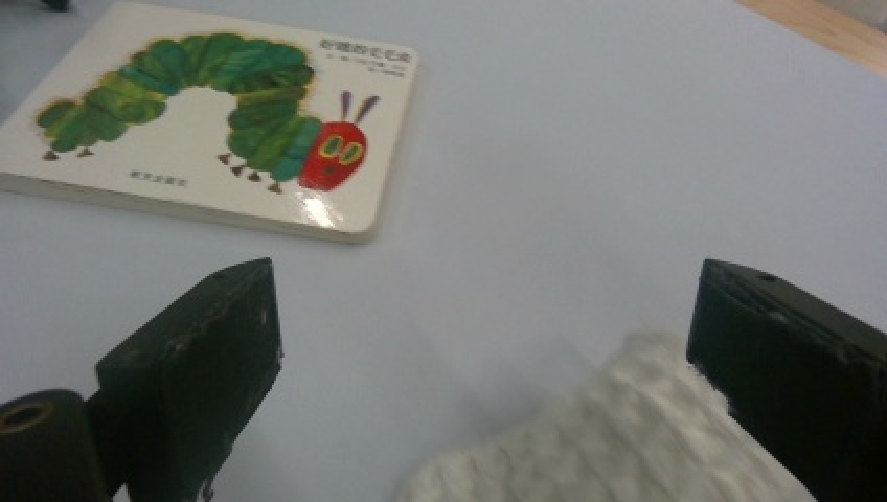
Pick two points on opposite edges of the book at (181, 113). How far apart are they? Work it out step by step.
Real size ≈ 17.9 cm
Edges: (33, 91), (395, 145)
Apparent size = sqrt((395 - 33)^2 + (145 - 91)^2) = 366 px
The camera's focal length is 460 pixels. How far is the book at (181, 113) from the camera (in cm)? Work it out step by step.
Depth = focal length * real size / apparent size = 460 * 17.9 / 366 = 22.5 cm
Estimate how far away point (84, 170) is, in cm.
19.8
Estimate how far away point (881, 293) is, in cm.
20.5
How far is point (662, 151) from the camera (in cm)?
24.2
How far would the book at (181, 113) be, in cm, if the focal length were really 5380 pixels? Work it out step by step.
Depth = focal length * real size / apparent size = 5380 * 17.9 / 366 = 263.1 cm
